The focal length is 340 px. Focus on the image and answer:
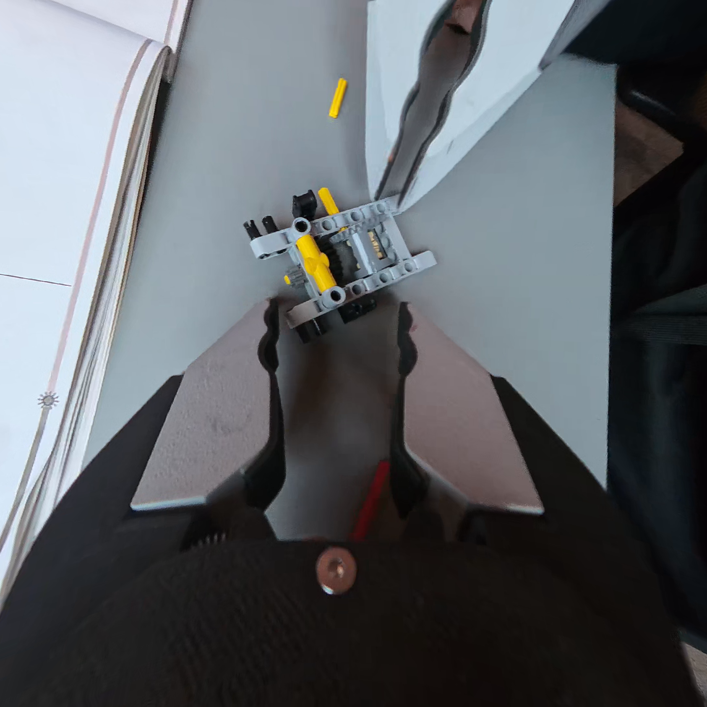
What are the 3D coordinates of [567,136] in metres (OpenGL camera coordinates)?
(0.146, 0.149, -0.229)

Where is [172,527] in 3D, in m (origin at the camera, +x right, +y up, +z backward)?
(-0.032, -0.030, -0.059)

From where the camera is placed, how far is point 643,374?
0.738 ft

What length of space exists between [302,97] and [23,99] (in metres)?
0.118

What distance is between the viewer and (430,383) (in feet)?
0.300

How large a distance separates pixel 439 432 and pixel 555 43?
0.433 ft

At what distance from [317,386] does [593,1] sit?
0.535ft

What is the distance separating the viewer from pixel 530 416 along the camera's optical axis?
8.3cm

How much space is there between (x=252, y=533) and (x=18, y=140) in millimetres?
165

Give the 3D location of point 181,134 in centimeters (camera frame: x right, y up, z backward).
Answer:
(-8.0, 10.1, -14.7)

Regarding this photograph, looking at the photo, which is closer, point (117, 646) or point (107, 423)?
point (117, 646)

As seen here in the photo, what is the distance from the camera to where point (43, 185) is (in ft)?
0.386

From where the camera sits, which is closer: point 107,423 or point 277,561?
point 277,561

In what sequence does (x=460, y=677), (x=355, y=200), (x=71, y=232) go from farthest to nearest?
(x=355, y=200), (x=71, y=232), (x=460, y=677)

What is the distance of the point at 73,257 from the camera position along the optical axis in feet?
0.390

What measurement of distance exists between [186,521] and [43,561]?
0.071 ft

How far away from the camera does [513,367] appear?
0.190 m

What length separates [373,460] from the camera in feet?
0.520

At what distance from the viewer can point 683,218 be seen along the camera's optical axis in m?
0.228

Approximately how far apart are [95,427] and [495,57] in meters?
0.194

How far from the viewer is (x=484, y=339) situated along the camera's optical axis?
0.187 meters

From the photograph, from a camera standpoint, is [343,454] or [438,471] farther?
[343,454]

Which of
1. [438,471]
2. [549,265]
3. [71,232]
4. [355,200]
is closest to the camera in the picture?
[438,471]
